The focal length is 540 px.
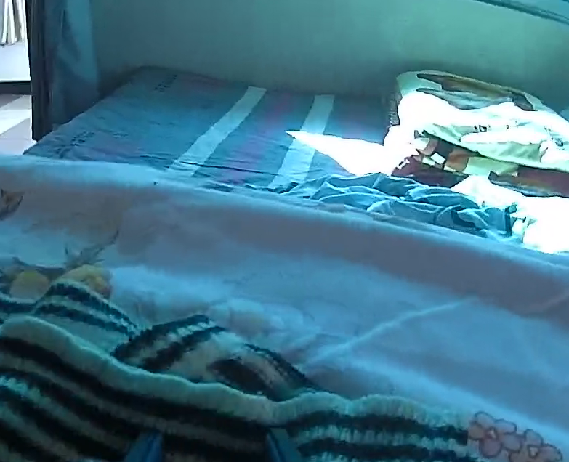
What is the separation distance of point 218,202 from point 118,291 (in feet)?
0.265

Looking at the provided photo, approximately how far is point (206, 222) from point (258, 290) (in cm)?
5.4

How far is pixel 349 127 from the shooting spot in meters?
1.388

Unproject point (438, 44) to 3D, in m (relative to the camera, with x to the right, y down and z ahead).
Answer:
(0.485, -0.590, 1.578)

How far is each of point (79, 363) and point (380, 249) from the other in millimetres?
163

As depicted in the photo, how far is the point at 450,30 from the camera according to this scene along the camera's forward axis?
61.24 inches

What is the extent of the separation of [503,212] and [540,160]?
1.066ft

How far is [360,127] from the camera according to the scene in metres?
1.392

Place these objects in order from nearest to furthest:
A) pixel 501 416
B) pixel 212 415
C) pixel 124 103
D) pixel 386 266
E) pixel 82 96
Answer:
pixel 212 415 < pixel 501 416 < pixel 386 266 < pixel 124 103 < pixel 82 96

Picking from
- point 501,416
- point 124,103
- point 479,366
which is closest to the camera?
point 501,416

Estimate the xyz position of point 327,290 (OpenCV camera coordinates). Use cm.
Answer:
(2.0, 2.7, 24.5)

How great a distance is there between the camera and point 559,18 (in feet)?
4.895

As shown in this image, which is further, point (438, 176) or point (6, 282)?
point (438, 176)

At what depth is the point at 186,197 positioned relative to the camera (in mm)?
289

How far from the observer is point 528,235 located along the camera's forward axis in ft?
2.495

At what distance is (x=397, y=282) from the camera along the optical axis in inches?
10.11

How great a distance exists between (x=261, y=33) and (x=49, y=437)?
1659mm

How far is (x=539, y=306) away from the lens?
252 millimetres

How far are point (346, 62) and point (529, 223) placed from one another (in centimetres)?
101.7

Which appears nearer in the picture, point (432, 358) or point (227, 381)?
point (227, 381)

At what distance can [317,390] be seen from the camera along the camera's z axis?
18.3 cm

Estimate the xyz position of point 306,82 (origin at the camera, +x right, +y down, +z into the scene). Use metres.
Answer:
(0.076, -0.477, 1.690)
